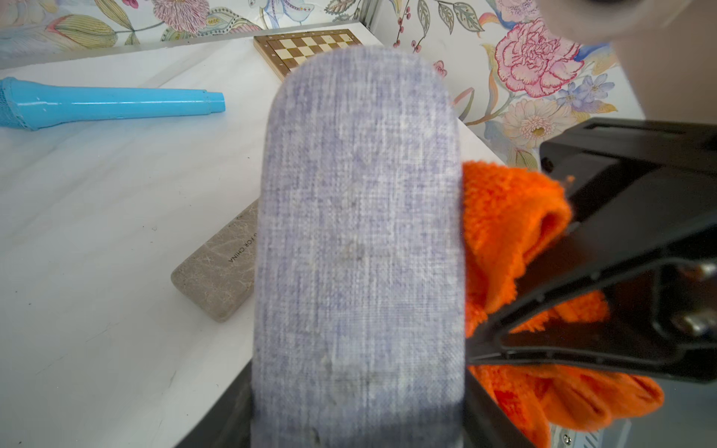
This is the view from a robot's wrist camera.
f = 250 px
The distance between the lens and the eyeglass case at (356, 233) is 6.4 cm.
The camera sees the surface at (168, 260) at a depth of 27.2 cm.
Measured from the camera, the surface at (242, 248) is 27.0 cm away.
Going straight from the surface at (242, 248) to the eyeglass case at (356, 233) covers 24.0 cm.
